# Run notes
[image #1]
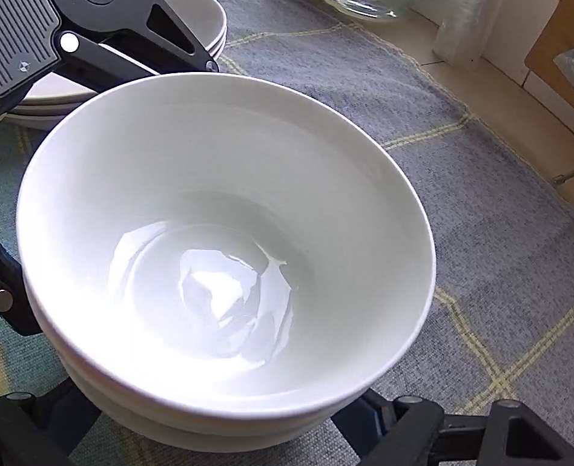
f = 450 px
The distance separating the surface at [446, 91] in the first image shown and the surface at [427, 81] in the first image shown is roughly 0.018 m.
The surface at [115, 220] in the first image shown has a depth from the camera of 0.116 m.
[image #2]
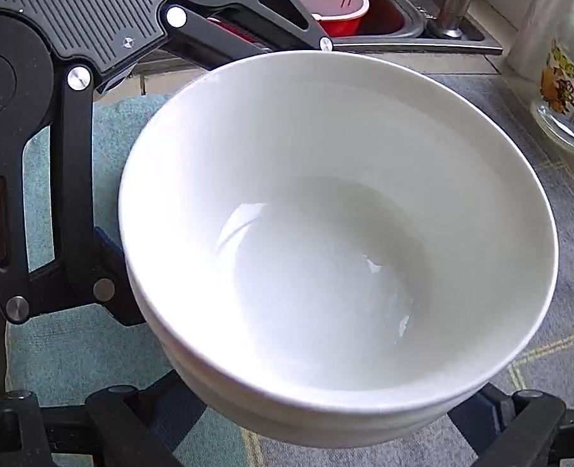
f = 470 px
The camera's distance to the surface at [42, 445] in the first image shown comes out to 0.066 m.
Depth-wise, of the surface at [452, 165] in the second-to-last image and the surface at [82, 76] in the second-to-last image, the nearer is the surface at [82, 76] in the second-to-last image.
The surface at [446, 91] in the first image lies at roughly 0.343 m from the camera.
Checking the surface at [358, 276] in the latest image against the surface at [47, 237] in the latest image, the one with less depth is the surface at [358, 276] in the latest image.
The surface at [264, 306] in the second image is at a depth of 0.119 m.
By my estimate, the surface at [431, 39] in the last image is 0.452 m from the camera.
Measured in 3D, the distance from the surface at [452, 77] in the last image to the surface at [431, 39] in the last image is 0.061 m.
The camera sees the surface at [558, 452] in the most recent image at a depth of 0.073 m.
